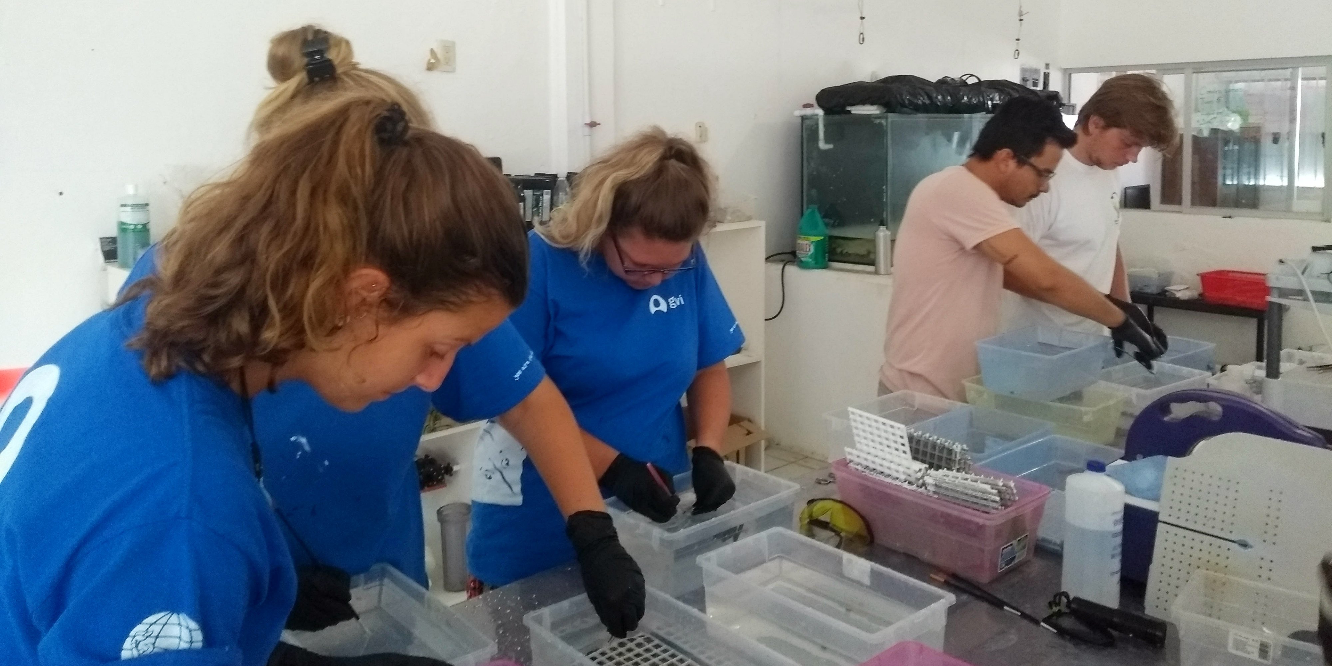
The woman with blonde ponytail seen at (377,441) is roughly 0.41 m across.
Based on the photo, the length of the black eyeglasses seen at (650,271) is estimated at 0.14 m.
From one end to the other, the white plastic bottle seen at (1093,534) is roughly 0.20 m.
